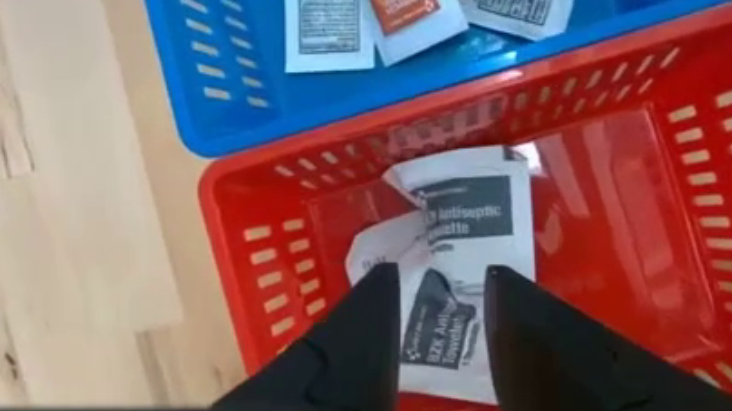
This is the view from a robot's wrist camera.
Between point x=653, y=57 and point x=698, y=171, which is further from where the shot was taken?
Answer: Of the two, point x=698, y=171 and point x=653, y=57, the farther is point x=698, y=171.
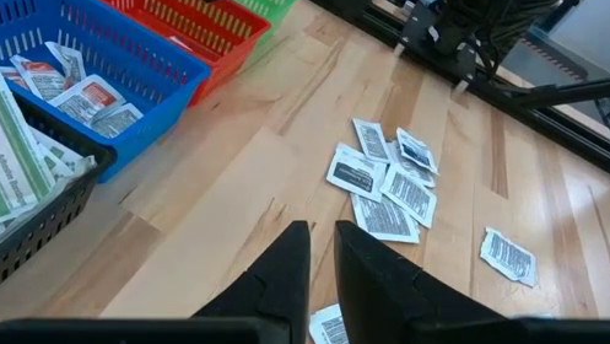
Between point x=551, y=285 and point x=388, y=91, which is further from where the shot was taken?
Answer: Of the two, point x=388, y=91 and point x=551, y=285, the farther is point x=388, y=91.
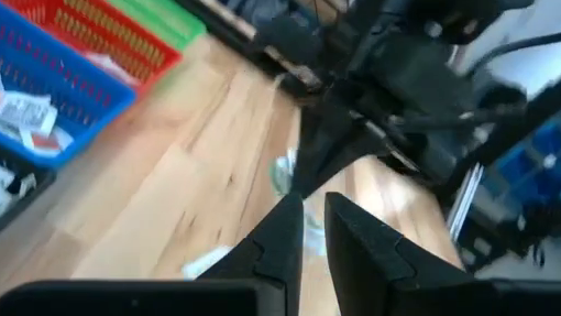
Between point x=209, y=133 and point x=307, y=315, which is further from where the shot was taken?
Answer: Of the two, point x=307, y=315 and point x=209, y=133, the farther is point x=209, y=133.
